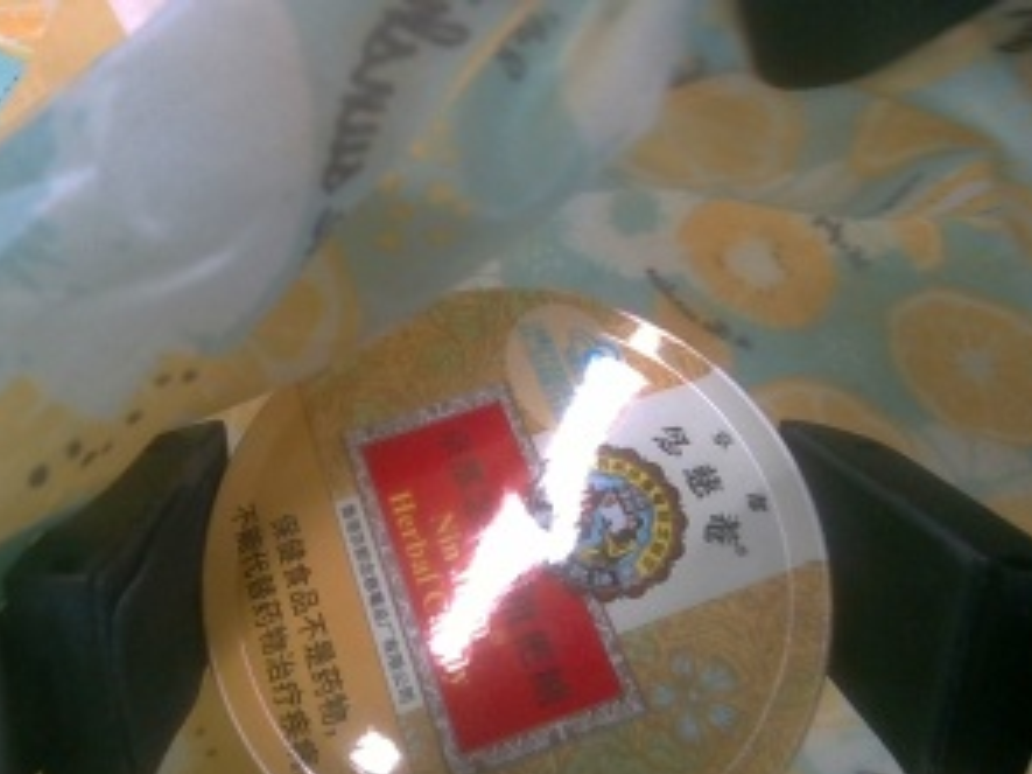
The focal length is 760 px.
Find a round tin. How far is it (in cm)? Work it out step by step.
Pixel: (516, 583)
Opposite edges: (208, 563), (823, 563)
Apparent size = 823 − 208 = 615 px
True size ≈ 6.0 cm
Distance = focal length × true size / apparent size = 760 × 6.0 / 615 = 7.4 cm
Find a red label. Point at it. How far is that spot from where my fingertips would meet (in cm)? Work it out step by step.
Where the fingertips would meet: at (491, 471), depth ≈ 11.4 cm
Red label: at (533, 674), depth ≈ 7.0 cm
Forward = object depth − fingertip depth = 7.0 − 11.4 = -4.4 cm
Right of the fingertips ≈ 0.0 cm
Down from the fingertips ≈ 1.6 cm
Total distance = √(forward² + right² + down²) = √((-4.4)² + 0.0² + 1.6²) = 4.7 cm
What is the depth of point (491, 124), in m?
0.072
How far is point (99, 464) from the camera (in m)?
0.069
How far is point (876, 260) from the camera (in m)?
0.220
